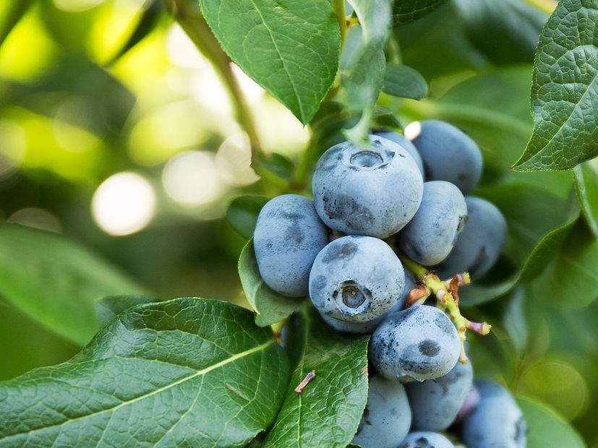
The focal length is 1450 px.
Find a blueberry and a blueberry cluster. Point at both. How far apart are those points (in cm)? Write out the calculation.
Blueberry: at (367, 187), depth ≈ 20.7 cm
Blueberry cluster: at (385, 240), depth ≈ 21.9 cm
Gap across the image ≈ 0.7 cm
Depth gap = 21.9 − 20.7 = 1.2 cm
Total distance = √(gap across the image² + depth gap²) = √(0.7² + 1.2²) = 1.4 cm
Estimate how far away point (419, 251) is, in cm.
21.9
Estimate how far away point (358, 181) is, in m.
0.207
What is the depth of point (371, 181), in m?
0.207
